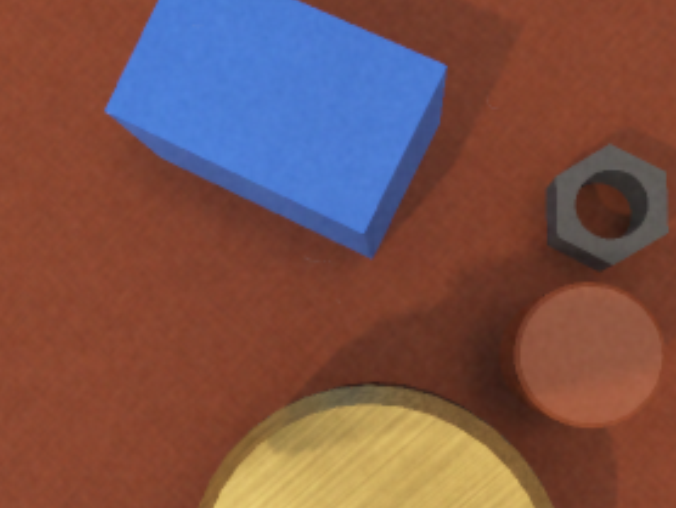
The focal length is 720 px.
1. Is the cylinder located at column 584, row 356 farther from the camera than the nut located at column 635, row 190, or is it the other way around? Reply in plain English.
Between the cylinder located at column 584, row 356 and the nut located at column 635, row 190, the greater distance from the camera belongs to the nut.
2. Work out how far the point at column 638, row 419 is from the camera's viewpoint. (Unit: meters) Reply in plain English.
Looking through the camera, the point at column 638, row 419 is about 0.184 m away.
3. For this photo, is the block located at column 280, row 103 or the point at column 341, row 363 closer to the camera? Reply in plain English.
Out of the block located at column 280, row 103 and the point at column 341, row 363, closest to the camera is the block located at column 280, row 103.
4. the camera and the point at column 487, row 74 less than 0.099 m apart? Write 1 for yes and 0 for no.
0
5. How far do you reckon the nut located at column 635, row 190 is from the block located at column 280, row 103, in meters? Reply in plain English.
The nut located at column 635, row 190 and the block located at column 280, row 103 sit about 0.090 m from each other.
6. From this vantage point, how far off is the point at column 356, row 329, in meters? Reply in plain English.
From the lens, the point at column 356, row 329 is about 0.194 m away.
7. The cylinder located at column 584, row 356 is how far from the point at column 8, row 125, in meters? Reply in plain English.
The point at column 8, row 125 and the cylinder located at column 584, row 356 sit about 0.170 m from each other.
